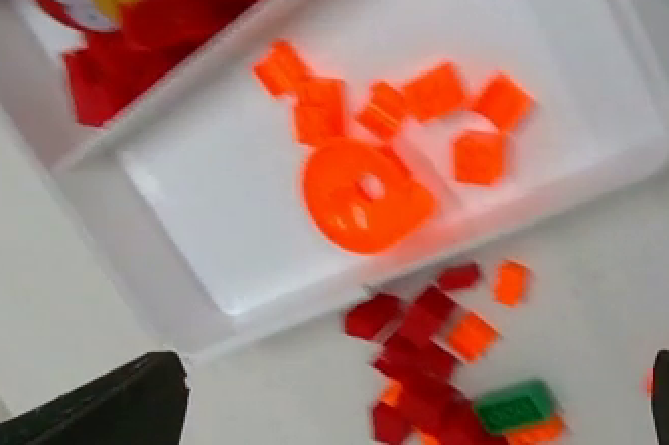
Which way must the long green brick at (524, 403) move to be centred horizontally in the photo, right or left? left
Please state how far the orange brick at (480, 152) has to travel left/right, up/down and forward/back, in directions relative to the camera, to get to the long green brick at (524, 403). 2 centimeters right, then 9 centimeters down, then 5 centimeters forward
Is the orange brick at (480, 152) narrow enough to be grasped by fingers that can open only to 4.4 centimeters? yes
